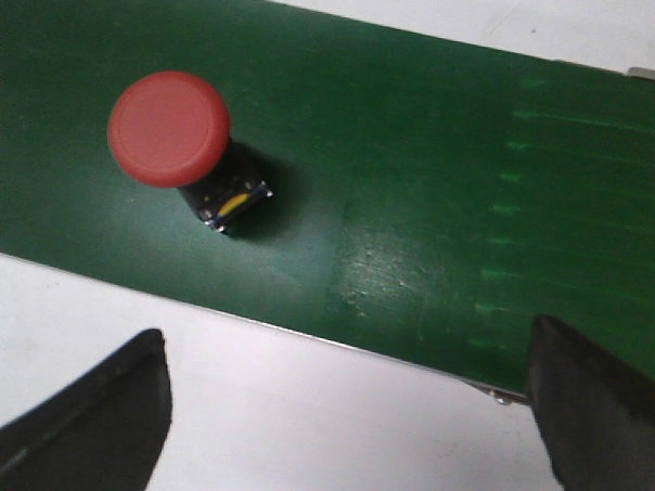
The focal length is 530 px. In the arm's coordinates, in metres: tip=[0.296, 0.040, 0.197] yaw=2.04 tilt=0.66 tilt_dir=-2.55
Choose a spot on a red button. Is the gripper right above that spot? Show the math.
Red button: pixel (169, 123)
Going straight down, the gripper lands at: (383, 373)
Offset right in the image ≈ -0.058 m
Offset up in the image ≈ 0.075 m
Image right, in the arm's axes = (cos(yaw), sin(yaw)) = (cos(2.04), sin(2.04)) = (-0.452, 0.892)
Image up, in the arm's axes = (-sin(yaw), cos(yaw)) = (-0.892, -0.452)
Move = offset right * image right + offset up * image up = -0.058 * (-0.452, 0.892) + 0.075 * (-0.892, -0.452) = (-0.041, -0.086) m
Goal = tip + move = (0.296, 0.040) + (-0.041, -0.086) = (0.255, -0.046) m
Distance to move = sqrt((-0.041)^2 + (-0.086)^2) = 0.095 m
Lined up (within 0.02 m)? 0.095 >= 0.02, so no
